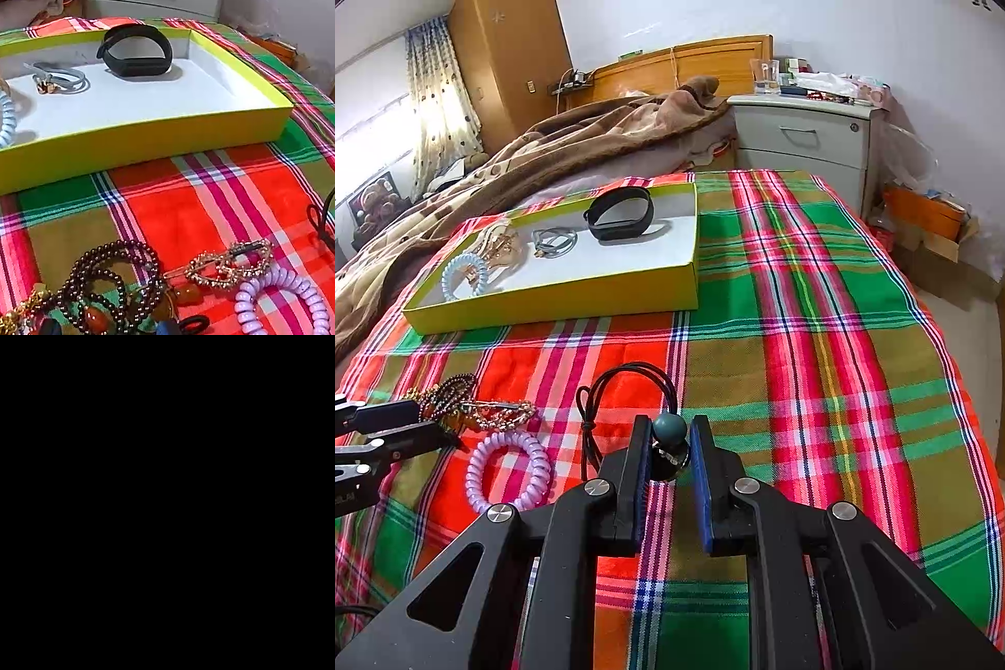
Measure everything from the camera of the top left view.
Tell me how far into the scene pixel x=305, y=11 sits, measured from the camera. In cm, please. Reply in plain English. The scene depth at pixel x=305, y=11 is 113.9 centimetres.
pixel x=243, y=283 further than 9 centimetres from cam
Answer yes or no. yes
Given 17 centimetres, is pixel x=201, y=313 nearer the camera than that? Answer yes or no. yes
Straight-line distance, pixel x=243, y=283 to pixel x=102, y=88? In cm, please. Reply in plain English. Measured in 3D, the distance from pixel x=243, y=283 to pixel x=102, y=88 is 18.0 centimetres.
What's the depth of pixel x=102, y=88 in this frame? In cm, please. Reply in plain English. Pixel x=102, y=88 lies at roughly 24.6 centimetres from the camera.
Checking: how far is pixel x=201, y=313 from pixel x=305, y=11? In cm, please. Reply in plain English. The vector from pixel x=201, y=313 to pixel x=305, y=11 has a length of 138.4 centimetres.
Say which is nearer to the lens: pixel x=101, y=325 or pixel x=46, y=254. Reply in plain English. In the comparison between pixel x=101, y=325 and pixel x=46, y=254, the closer to the camera is pixel x=101, y=325.
